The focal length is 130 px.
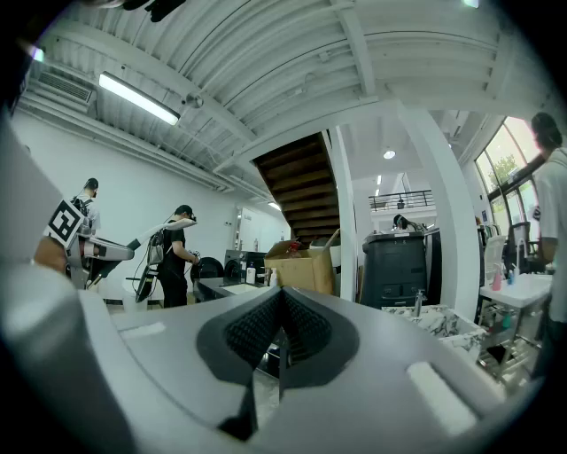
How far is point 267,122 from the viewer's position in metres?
1.644

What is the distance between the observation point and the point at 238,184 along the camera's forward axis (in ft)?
9.282

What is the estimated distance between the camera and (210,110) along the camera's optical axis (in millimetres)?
1190

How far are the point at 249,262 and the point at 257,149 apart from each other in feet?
5.366

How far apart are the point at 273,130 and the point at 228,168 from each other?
140.0 centimetres

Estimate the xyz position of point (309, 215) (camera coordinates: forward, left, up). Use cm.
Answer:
(281.8, -54.6, 17.9)

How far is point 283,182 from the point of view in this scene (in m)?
2.497

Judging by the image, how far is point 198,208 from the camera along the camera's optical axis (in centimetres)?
267.0

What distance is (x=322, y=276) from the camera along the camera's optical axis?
3.412ft

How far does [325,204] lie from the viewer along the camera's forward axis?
2.445 metres

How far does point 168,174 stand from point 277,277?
112.61 inches

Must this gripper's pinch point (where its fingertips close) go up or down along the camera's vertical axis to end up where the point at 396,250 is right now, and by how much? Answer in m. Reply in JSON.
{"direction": "down", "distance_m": 0.177}

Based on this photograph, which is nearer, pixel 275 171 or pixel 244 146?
pixel 244 146

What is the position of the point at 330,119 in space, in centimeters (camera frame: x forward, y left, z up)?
(128.5, -54.5, 121.1)

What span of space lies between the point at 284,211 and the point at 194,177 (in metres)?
2.056

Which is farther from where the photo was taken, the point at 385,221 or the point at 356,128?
the point at 385,221

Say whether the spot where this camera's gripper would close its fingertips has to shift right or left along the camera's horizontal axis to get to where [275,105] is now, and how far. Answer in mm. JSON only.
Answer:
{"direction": "left", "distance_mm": 104}

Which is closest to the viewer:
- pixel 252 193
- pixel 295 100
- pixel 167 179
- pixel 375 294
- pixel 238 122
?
pixel 375 294

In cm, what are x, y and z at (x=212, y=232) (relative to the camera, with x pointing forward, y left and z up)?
(290.4, 166.9, -21.7)

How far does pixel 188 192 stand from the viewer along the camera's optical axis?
247.7cm

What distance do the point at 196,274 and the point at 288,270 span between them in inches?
54.87

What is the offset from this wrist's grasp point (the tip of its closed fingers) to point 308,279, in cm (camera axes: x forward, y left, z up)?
(87.9, -19.9, -38.3)

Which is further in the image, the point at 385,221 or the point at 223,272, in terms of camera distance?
the point at 385,221

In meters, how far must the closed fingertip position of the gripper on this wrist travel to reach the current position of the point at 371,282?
1.271

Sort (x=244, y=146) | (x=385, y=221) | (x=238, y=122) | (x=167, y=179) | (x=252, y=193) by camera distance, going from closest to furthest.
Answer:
(x=238, y=122) → (x=244, y=146) → (x=167, y=179) → (x=252, y=193) → (x=385, y=221)

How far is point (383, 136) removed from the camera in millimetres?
2224

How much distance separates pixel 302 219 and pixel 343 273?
1936mm
